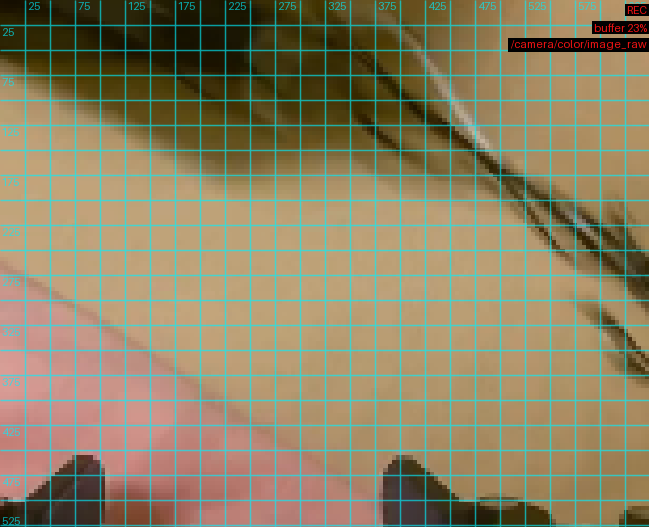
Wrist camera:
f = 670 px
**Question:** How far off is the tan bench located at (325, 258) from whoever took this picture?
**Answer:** around 36.8 cm

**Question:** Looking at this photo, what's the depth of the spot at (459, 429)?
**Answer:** around 30.7 cm

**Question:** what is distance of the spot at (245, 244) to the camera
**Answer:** around 35.7 cm

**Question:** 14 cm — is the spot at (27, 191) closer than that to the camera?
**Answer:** no

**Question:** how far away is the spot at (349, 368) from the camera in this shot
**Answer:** around 31.4 cm

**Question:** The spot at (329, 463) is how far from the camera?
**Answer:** around 26.9 cm

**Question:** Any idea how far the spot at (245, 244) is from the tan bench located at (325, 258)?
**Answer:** around 4.3 cm

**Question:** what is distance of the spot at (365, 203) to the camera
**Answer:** around 42.3 cm

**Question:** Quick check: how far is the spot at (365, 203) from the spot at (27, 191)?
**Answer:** around 20.0 cm

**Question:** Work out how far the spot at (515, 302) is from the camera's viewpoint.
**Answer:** around 39.6 cm

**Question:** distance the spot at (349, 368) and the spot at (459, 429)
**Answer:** around 5.9 cm

